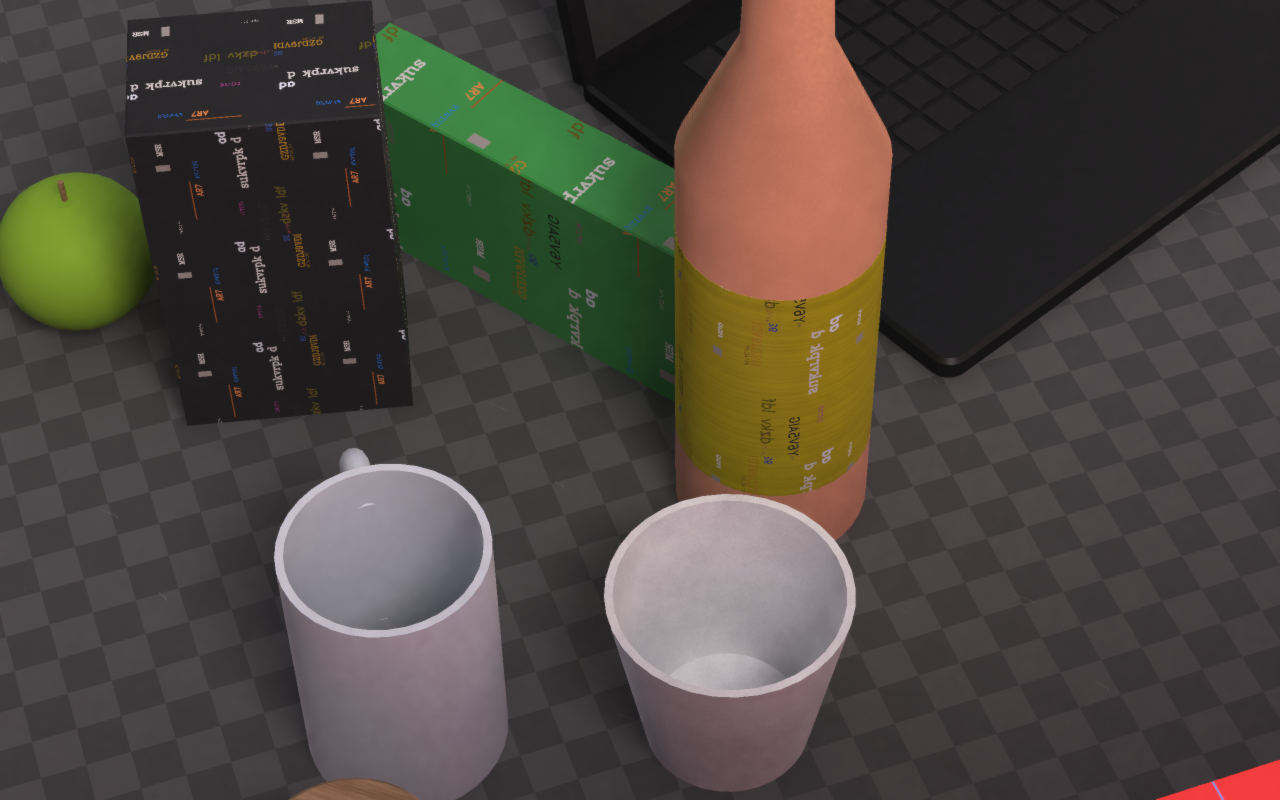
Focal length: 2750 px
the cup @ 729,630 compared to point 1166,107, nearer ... cup @ 729,630
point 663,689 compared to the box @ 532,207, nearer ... point 663,689
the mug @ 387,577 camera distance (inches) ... 40
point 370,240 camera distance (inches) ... 41
